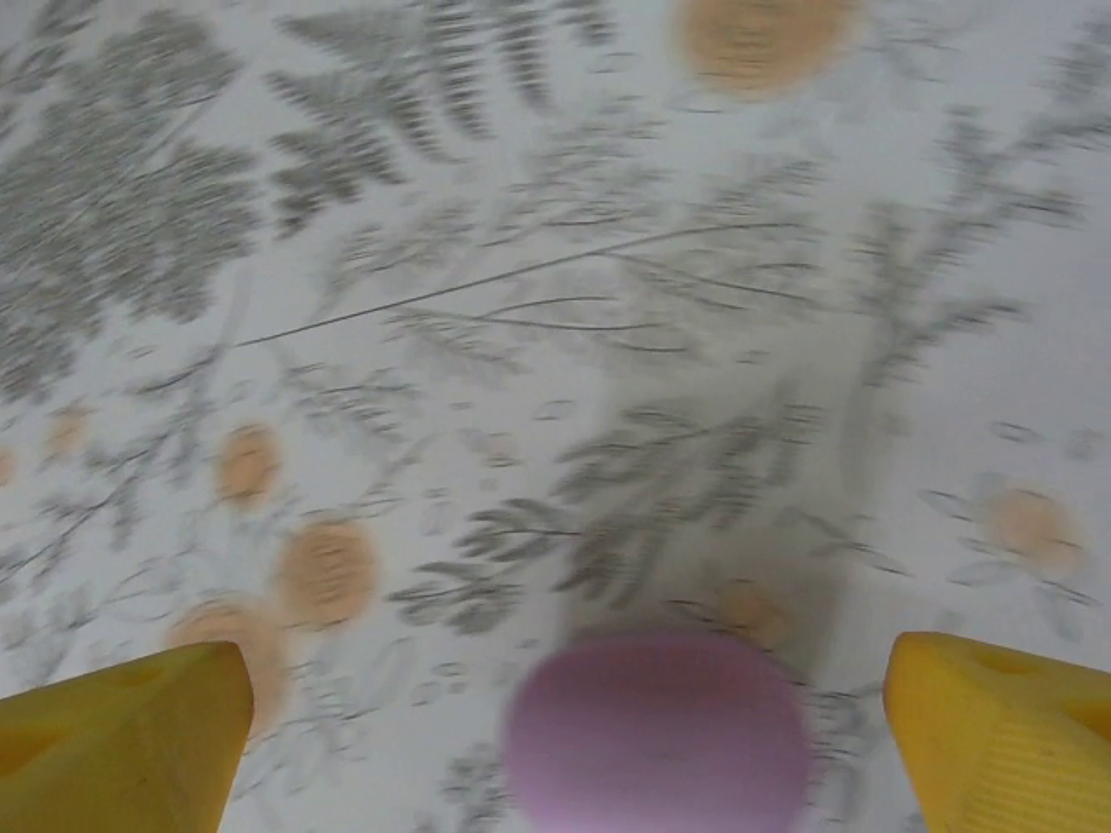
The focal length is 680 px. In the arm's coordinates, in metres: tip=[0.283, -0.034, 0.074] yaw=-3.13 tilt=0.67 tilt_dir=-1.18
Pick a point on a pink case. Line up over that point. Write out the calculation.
Pink case: pixel (657, 729)
Going straight down, the gripper lands at: (626, 633)
Offset right in the picture ≈ 0.006 m
Offset up in the picture ≈ -0.017 m
Picture right, in the arm's axes = (cos(yaw), sin(yaw)) = (cos(-3.13), sin(-3.13)) = (-1.000, -0.012)
Picture up, in the arm's axes = (-sin(yaw), cos(yaw)) = (0.012, -1.000)
Move = offset right × picture right + offset up × picture up = 0.006 × (-1.000, -0.012) + (-0.017) × (0.012, -1.000) = (-0.006, 0.017) m
Goal = tip + move = (0.283, -0.034) + (-0.006, 0.017) = (0.277, -0.017) m
Distance to move = √((-0.006)² + 0.017²) = 0.018 m
Lined up before moving (within 0.02 m)? 0.018 < 0.02, so yes
